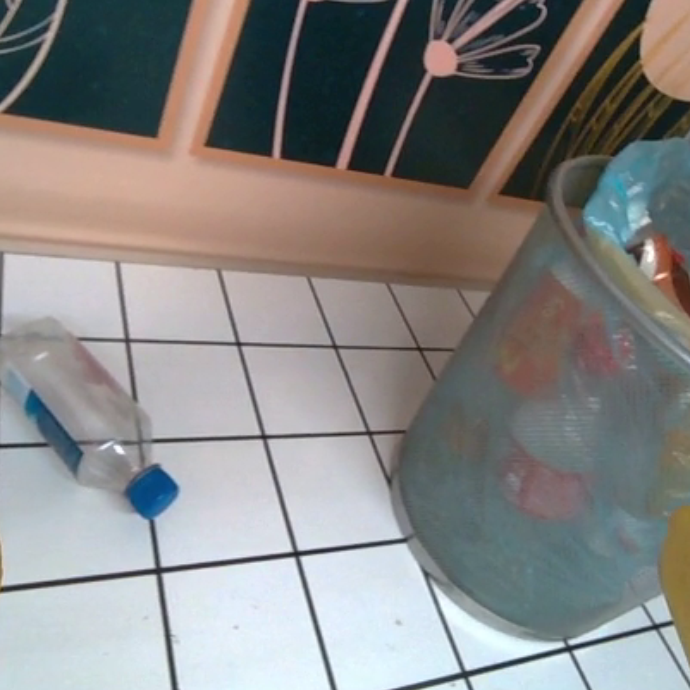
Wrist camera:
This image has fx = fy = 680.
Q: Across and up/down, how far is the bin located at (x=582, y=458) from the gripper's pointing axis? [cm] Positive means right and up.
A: [15.2, -19.5]
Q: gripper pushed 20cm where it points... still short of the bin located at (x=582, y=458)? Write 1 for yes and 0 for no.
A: 1
